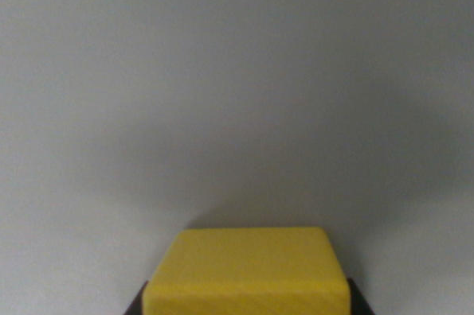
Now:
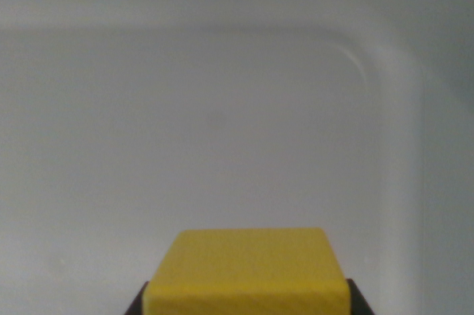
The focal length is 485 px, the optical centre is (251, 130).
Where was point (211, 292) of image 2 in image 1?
moved
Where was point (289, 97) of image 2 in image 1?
[334, 83]
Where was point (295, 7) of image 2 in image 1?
out of view
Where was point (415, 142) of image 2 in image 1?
out of view
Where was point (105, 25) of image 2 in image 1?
out of view
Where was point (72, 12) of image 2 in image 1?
out of view
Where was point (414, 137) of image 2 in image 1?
out of view
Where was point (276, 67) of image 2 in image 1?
[302, 5]
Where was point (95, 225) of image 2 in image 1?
out of view
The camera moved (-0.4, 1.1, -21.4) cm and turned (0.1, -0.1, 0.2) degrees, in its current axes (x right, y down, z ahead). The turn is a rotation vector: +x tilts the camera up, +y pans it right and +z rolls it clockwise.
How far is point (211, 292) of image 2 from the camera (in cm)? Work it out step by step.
In image 1: it moved, so can't triangulate
Depth ≈ 10.3 cm
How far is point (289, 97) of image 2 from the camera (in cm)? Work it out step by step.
In image 1: (334, 83)
Lens distortion: small
Corrected for the turn = (334, 83) rotated by (-0.1, 0.1, -0.2) degrees = (335, 84)
Parallax in x = 335 − 289 = 46 px
Pixels from centre = 335 − 251 = 84 px
Depth = (focal length × move right − pixels from centre × move ahead) ÷ parallax = (485 × (-0.4) − 84 × (-21.4)) ÷ 46 = (-194 − (-1797.6)) ÷ 46 = 1603.6 ÷ 46 = 34.9 cm
